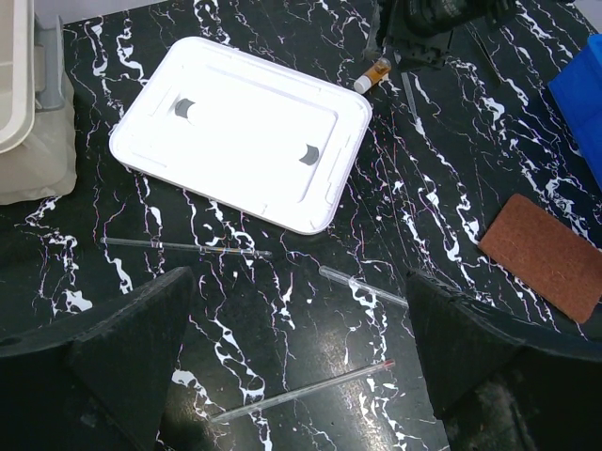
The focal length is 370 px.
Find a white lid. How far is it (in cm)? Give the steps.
Location: (261, 136)
Edges: (143, 91), (349, 171)
Size in the image = √((349 - 143)² + (171 - 91)²) = 221 px
Actual size ≈ 29.0 cm
Distance from the camera = focal length × actual size / size in the image = 370 × 29.0 / 221 = 48.6 cm
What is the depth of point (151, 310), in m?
0.109
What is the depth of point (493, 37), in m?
0.584
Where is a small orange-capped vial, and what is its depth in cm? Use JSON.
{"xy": [372, 75], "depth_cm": 52.3}
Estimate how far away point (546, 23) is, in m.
0.603
